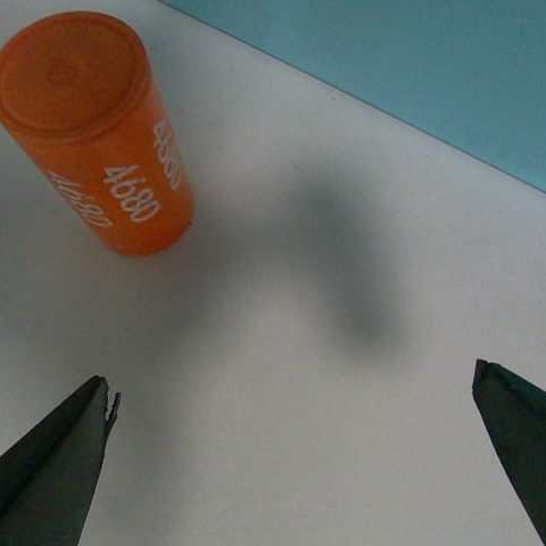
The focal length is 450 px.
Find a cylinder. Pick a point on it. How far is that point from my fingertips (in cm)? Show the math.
Where the fingertips would meet: pixel (271, 380), depth ≈ 10.0 cm
Cylinder: pixel (92, 131), depth ≈ 11.9 cm
Forward = object depth − fingertip depth = 11.9 − 10.0 = 1.9 cm
Right of the fingertips ≈ -4.6 cm
Down from the fingertips ≈ -6.1 cm
Total distance = √(forward² + right² + down²) = √(1.9² + (-4.6)² + (-6.1)²) = 7.9 cm
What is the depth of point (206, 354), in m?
0.18
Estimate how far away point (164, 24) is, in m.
0.23
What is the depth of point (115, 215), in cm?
15.7
